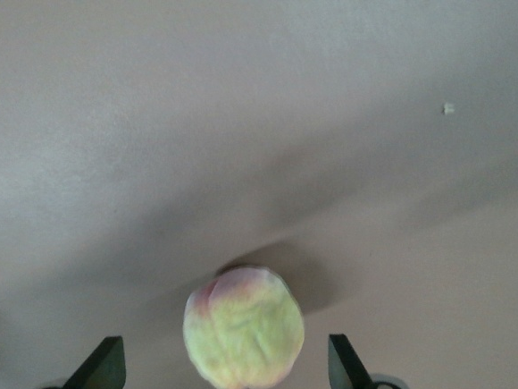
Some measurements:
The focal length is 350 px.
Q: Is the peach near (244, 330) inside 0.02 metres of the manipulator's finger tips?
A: No
